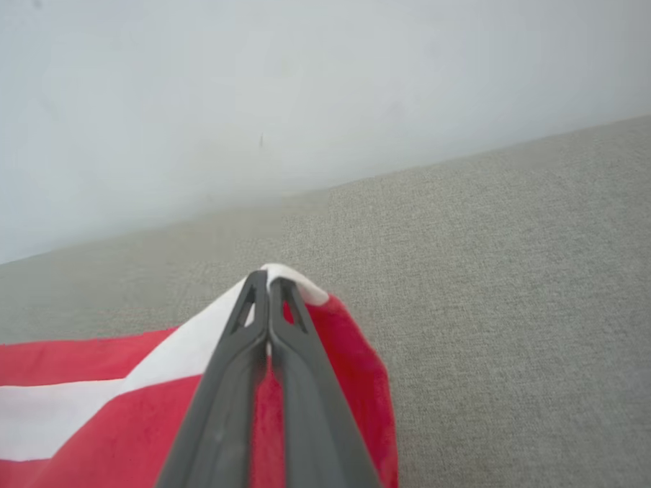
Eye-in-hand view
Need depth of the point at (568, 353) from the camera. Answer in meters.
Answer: Approx. 0.182 meters
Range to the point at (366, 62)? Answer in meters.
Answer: Approx. 0.431 meters
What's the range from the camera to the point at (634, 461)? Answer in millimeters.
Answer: Approx. 144 millimeters
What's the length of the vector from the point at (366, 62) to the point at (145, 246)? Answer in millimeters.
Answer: Approx. 331 millimeters
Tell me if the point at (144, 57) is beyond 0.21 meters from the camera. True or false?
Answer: True
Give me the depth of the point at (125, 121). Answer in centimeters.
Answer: Approx. 47.0 centimeters
